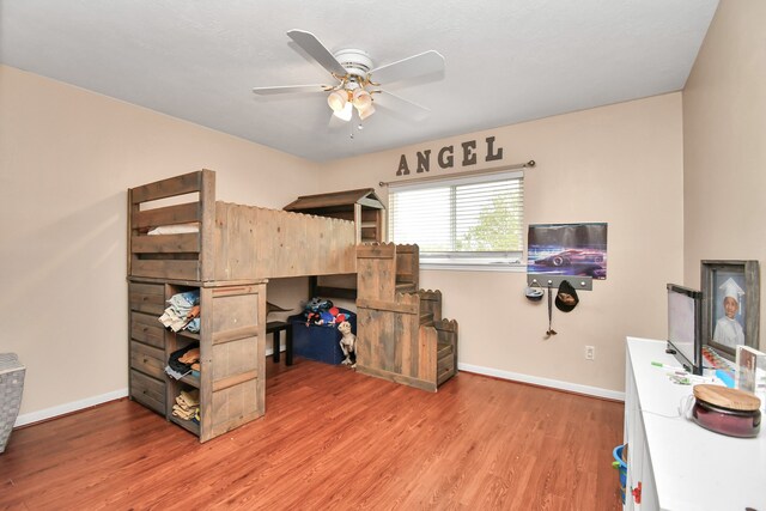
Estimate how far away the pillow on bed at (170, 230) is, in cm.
251.2
